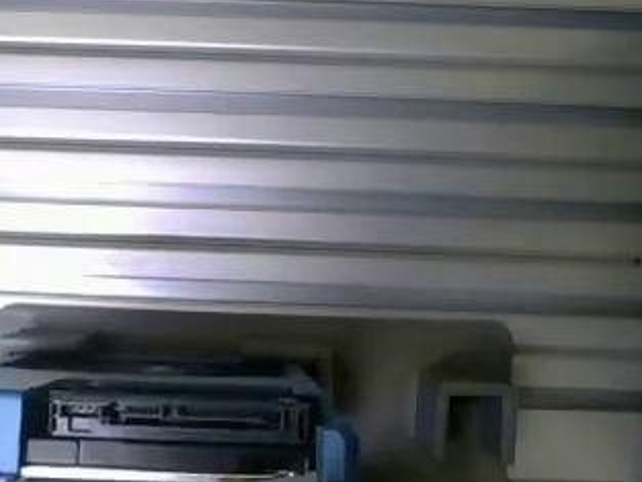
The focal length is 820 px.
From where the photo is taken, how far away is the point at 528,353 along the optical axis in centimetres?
35.2

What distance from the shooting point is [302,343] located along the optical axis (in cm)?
34.2

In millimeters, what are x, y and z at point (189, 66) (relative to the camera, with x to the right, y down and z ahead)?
(-56, -74, 346)

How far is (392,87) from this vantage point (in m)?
0.353

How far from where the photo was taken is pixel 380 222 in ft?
1.145

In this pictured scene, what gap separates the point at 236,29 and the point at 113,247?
106mm

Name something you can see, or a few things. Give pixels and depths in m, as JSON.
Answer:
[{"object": "disk", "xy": [146, 417], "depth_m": 0.187}]

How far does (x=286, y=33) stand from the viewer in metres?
0.350

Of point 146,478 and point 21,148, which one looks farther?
point 21,148

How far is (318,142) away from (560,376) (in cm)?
14.3

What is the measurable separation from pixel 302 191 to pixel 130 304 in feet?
0.286

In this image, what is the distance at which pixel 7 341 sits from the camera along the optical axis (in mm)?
328

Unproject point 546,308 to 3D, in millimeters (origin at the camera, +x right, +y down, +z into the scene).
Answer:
(95, 29, 353)

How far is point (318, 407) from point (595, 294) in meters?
0.199

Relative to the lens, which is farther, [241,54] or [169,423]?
[241,54]

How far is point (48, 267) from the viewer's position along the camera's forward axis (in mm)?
338

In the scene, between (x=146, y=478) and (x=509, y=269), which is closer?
(x=146, y=478)

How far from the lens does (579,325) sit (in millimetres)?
354
